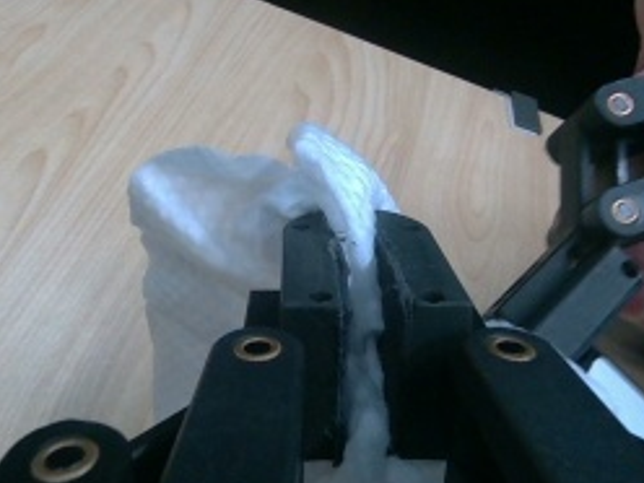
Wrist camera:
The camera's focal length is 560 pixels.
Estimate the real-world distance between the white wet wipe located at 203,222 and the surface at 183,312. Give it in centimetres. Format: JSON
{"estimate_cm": 2.3}
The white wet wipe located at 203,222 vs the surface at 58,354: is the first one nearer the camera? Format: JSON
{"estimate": true}
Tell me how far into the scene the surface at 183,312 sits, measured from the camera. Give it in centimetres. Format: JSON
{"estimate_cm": 13.2}
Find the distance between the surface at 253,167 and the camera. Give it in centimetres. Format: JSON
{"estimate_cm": 13.3}
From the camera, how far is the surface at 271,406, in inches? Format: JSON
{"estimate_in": 2.4}
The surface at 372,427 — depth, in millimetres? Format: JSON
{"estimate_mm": 84}
